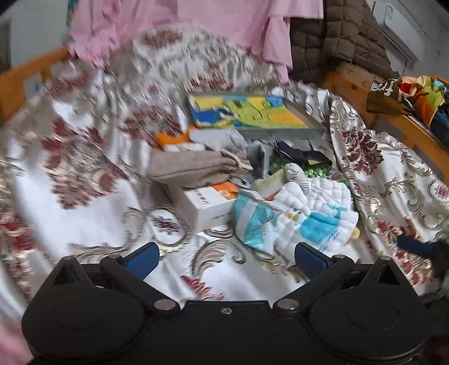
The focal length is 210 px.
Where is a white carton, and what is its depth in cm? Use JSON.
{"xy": [201, 207], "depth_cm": 24.6}
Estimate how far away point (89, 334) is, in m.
0.037
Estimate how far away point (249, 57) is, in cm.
67.1
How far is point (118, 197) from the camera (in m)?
0.235
